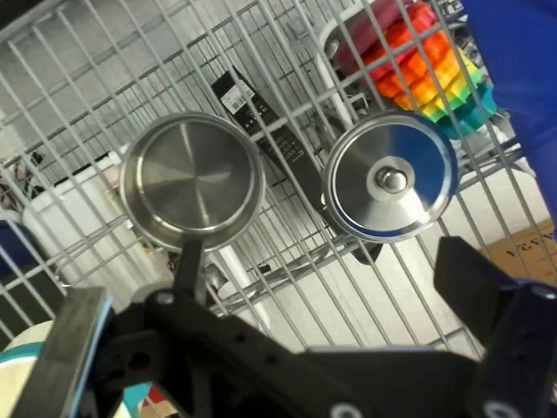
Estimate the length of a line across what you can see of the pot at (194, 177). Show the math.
Real size ~ 10.3 cm
Opposite edges: (119, 184), (264, 176)
Size in the image = sqrt((264 - 119)**2 + (184 - 176)**2) = 145 px
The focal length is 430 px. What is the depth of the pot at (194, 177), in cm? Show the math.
Distance from the camera = focal length * real size / size in the image = 430 * 10.3 / 145 = 30.5 cm
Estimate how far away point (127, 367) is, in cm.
11.4
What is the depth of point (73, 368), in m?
0.085
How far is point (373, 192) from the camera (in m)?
0.325
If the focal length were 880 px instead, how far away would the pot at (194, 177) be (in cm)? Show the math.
Distance from the camera = focal length * real size / size in the image = 880 * 10.3 / 145 = 62.5 cm
